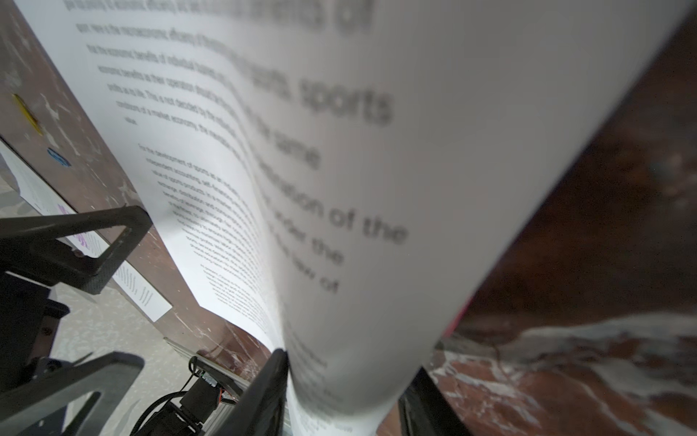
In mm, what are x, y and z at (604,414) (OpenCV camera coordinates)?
(77, 53, 71)

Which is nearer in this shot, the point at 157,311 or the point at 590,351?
the point at 590,351

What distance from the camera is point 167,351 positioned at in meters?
0.72

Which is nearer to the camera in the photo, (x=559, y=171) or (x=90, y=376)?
(x=559, y=171)

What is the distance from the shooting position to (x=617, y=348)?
59mm

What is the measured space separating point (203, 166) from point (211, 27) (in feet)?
0.18

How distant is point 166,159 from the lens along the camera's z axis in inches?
4.63

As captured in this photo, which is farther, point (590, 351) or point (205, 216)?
point (205, 216)

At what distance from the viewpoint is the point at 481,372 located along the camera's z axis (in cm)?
8.9

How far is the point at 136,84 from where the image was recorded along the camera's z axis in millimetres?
95

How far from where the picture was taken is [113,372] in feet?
0.33

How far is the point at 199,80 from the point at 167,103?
0.084 ft

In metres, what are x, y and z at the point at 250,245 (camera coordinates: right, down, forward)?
(-0.044, 0.012, 0.119)

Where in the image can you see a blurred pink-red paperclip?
(459, 317)

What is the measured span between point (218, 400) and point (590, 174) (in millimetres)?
624

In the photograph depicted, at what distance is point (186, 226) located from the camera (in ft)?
0.49

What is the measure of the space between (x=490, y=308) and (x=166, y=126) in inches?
5.27

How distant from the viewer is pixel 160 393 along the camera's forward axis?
694 millimetres
